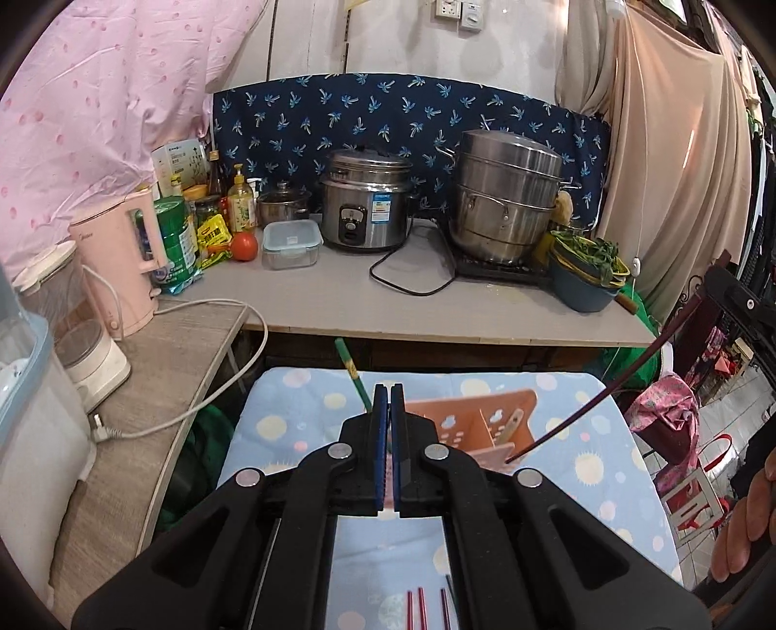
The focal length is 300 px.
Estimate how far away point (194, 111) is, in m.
0.635
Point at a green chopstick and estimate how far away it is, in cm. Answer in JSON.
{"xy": [353, 376], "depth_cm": 26.1}
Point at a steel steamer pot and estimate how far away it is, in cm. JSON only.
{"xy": [507, 203], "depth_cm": 60.1}
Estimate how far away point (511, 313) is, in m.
0.626
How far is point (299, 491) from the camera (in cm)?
5.9
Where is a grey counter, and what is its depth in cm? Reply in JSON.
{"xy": [437, 310], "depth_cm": 60.9}
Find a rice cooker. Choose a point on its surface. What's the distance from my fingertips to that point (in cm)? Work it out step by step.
Where the fingertips would meet: pixel (388, 392), depth ~ 13.1 cm
Rice cooker: pixel (366, 207), depth ~ 69.6 cm
Forward = object depth - fingertip depth = 69.6 - 13.1 = 56.5 cm
Right of the fingertips ~ -5.5 cm
Down from the fingertips ~ -29.6 cm
Distance = sqrt(forward**2 + right**2 + down**2) = sqrt(56.5**2 + (-5.5)**2 + (-29.6)**2) = 64.0 cm
